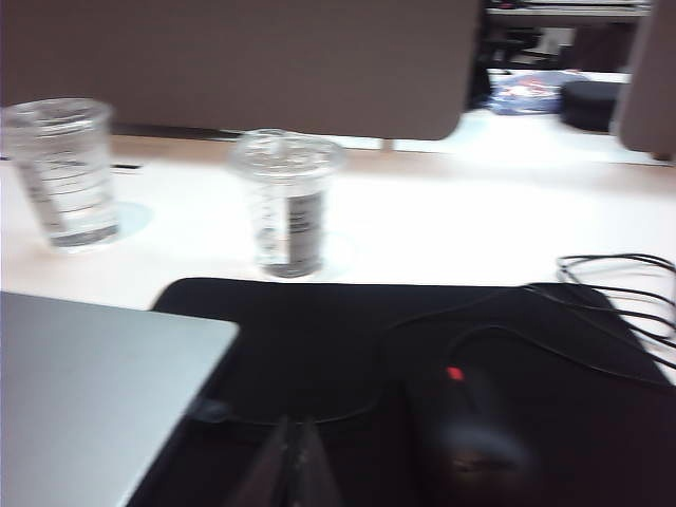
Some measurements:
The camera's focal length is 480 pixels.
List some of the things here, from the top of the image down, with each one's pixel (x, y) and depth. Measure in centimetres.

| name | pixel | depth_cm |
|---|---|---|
| clear plastic bag | [538, 92] | 87.0 |
| black round object | [585, 105] | 75.5 |
| clear plastic cup | [59, 148] | 39.3 |
| clear plastic cup | [287, 174] | 34.4 |
| black cable | [461, 341] | 33.0 |
| black mouse pad | [344, 354] | 31.8 |
| silver laptop | [92, 395] | 26.5 |
| black cable | [208, 411] | 26.2 |
| black computer mouse | [468, 451] | 22.5 |

